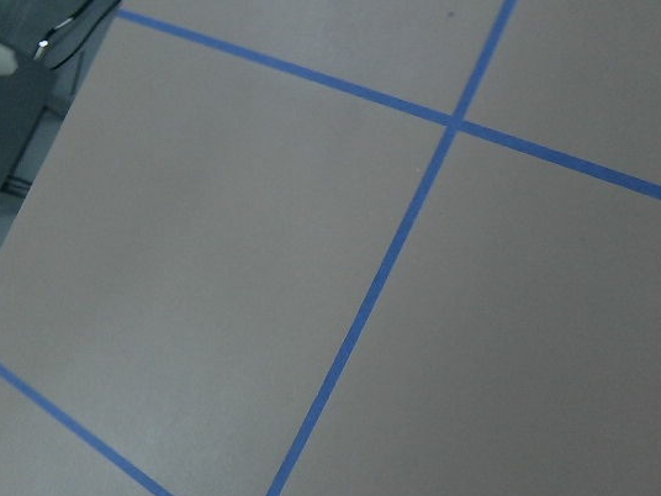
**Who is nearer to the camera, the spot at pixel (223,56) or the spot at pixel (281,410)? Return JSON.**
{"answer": "spot at pixel (281,410)"}

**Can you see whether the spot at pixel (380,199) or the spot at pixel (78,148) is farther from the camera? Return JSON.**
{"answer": "spot at pixel (78,148)"}

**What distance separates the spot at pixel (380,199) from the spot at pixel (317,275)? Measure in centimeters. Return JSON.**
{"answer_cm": 8.5}

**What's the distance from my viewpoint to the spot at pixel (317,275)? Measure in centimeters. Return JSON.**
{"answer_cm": 49.3}

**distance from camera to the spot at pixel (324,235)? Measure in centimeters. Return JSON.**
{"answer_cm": 49.8}

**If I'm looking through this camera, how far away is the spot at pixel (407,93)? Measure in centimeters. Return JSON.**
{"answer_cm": 49.8}

